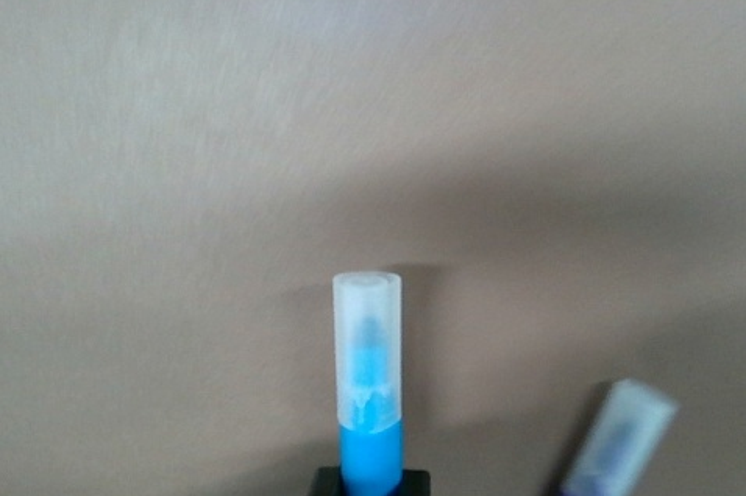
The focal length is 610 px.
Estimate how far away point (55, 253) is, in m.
0.163
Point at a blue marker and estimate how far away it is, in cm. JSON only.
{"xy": [365, 297], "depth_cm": 14.0}
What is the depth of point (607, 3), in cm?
14.7
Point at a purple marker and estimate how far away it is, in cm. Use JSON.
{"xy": [635, 414], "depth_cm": 16.2}
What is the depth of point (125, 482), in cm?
17.9
